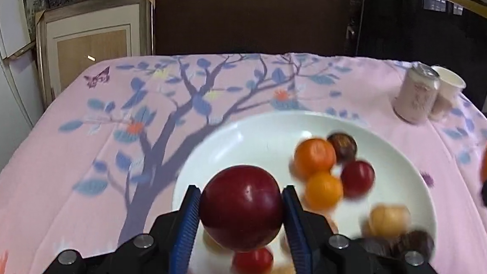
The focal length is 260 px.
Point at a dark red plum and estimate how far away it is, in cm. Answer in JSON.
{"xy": [242, 208], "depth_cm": 10.1}
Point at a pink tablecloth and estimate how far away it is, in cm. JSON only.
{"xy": [68, 172], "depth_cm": 26.2}
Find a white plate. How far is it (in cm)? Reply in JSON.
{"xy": [252, 139], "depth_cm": 29.9}
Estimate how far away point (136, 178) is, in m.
0.269
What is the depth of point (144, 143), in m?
0.314
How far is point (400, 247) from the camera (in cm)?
16.9
